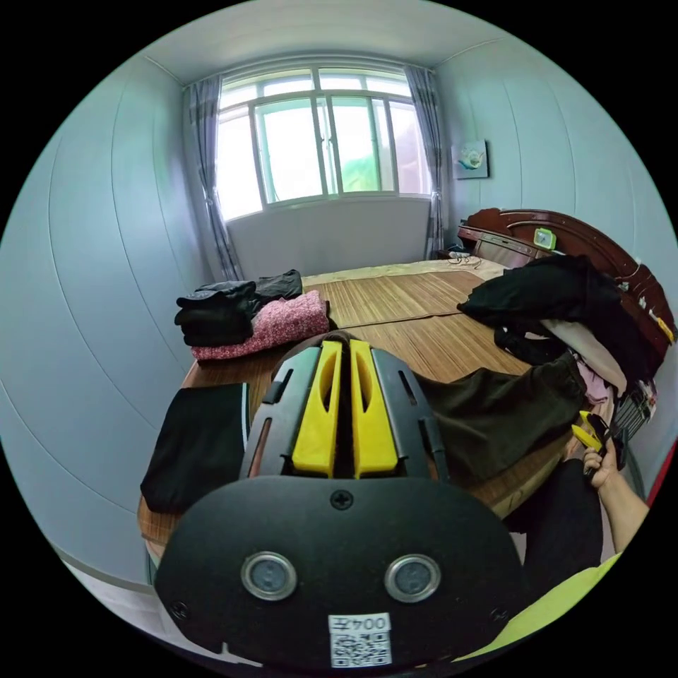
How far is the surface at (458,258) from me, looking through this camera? Approximately 73.7 in
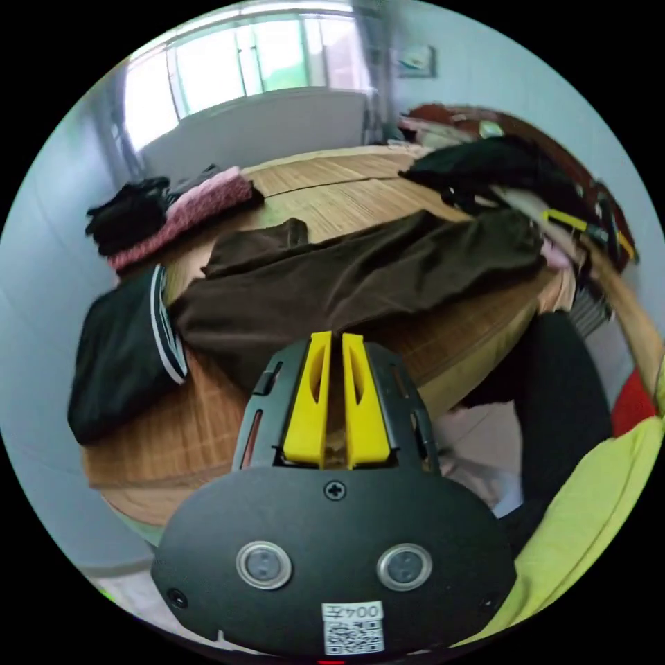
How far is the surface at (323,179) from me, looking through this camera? Approximately 29.2 in
